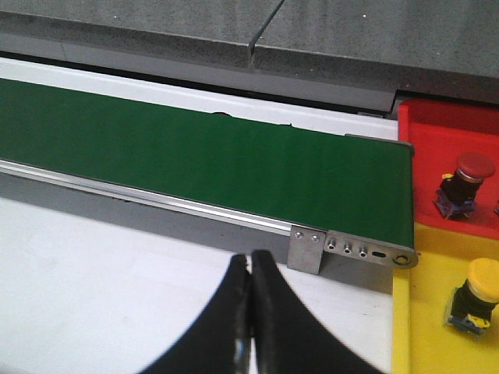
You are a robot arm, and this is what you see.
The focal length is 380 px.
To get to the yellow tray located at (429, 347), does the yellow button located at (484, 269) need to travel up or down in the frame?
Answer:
Down
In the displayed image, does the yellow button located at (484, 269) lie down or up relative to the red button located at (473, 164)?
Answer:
Down
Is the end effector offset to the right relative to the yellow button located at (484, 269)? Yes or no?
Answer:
No
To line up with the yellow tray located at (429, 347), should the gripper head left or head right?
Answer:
Right
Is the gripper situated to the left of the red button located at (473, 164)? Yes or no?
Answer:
Yes
